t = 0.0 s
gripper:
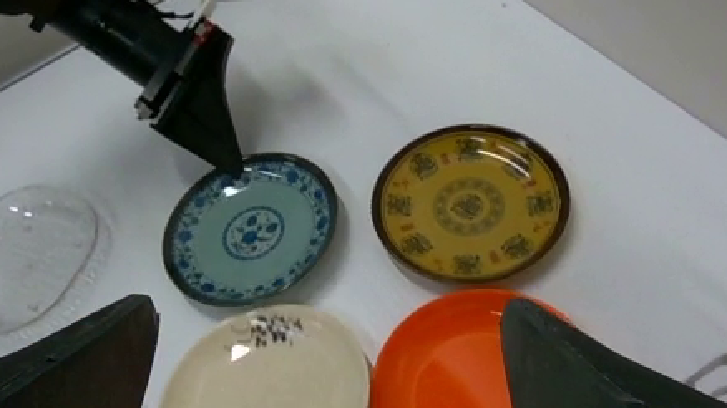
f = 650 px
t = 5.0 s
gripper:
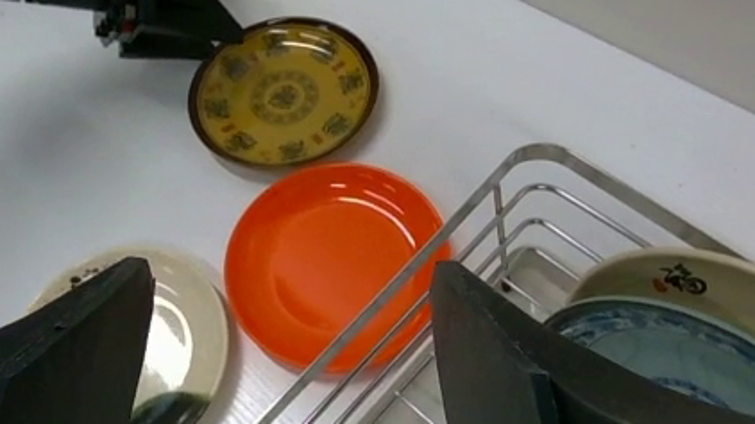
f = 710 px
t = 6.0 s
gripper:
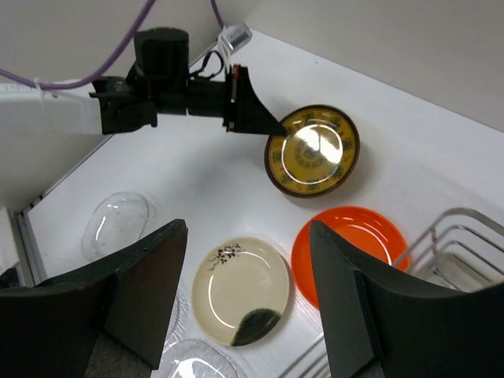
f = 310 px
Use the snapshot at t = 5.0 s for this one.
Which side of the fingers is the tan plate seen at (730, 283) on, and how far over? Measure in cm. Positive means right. 16.5
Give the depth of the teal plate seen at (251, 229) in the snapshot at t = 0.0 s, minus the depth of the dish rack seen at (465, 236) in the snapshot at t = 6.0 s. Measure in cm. 15.8
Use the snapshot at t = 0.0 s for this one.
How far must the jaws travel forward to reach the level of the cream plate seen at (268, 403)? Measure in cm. 11.9
